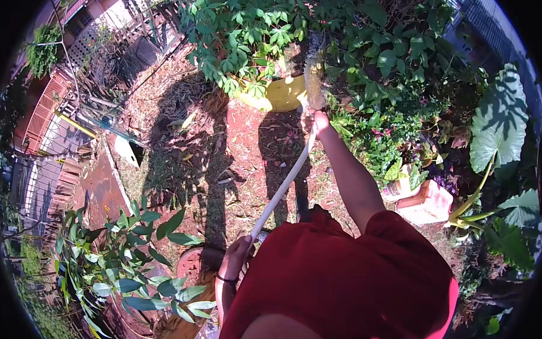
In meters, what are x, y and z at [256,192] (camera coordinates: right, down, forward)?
(-0.123, 0.193, 1.569)

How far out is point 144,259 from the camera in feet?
2.11

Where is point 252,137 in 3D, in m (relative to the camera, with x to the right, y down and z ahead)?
(-0.170, -0.290, 1.653)

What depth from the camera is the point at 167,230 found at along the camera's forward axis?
738 millimetres

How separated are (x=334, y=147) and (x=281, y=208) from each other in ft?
3.64

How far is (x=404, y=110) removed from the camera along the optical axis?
3.094 ft

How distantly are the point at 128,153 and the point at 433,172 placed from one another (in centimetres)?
301.2

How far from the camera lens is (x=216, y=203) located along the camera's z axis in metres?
1.54

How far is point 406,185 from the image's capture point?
1175mm

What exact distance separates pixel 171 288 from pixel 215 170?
115.6 cm

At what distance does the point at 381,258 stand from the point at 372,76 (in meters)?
1.31

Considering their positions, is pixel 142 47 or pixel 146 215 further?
pixel 142 47

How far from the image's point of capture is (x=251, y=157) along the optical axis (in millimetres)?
1645

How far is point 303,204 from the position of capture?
4.794ft

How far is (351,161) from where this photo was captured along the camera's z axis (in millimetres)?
438

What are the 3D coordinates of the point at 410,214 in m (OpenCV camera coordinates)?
(1.336, 0.423, 1.342)

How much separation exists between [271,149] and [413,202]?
1.38 metres

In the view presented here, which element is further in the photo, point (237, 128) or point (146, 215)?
point (237, 128)

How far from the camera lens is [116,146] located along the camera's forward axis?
143.6cm

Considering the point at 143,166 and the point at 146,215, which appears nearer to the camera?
the point at 146,215

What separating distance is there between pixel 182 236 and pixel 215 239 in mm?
820
